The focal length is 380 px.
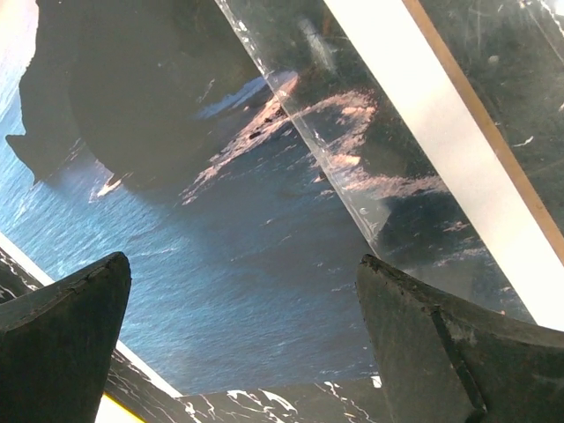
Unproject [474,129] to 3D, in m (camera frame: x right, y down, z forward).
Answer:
(0.058, -0.024, 0.120)

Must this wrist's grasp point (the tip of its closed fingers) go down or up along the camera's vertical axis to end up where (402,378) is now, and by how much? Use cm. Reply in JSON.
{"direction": "down", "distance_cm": 2.7}

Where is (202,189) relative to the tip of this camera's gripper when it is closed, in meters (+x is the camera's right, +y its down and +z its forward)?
(-0.020, -0.029, 0.020)

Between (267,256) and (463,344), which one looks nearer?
(463,344)

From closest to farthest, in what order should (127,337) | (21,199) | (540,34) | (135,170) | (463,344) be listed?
(463,344) → (540,34) → (135,170) → (21,199) → (127,337)

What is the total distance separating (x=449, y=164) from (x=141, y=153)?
0.408 ft

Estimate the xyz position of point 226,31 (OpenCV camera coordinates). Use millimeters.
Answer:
(-19, -59, 124)

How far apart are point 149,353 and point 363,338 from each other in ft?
0.581

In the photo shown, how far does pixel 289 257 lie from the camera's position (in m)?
0.177

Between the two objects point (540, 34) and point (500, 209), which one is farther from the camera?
point (500, 209)

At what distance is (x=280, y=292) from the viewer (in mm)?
194

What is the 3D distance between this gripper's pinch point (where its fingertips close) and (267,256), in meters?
0.034

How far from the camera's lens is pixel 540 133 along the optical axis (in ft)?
0.390

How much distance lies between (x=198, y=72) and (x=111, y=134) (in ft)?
0.190

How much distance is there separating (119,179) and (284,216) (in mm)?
85

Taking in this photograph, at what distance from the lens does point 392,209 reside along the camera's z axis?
145 millimetres

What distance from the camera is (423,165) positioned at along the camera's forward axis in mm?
131

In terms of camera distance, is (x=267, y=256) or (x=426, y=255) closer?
(x=426, y=255)

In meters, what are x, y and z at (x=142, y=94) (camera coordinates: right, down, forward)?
(-0.056, -0.047, 0.149)

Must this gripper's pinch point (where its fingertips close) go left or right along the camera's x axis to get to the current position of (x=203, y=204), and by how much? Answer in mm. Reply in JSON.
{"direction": "left", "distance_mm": 21}

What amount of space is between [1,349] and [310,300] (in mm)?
142

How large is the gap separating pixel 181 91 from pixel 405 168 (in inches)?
3.40

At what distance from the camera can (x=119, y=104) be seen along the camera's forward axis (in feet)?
0.508

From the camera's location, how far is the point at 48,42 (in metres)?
0.148

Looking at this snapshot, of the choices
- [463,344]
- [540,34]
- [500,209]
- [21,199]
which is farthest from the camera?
[21,199]

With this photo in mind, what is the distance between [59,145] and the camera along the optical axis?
18.2 cm

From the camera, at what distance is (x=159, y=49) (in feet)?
0.443
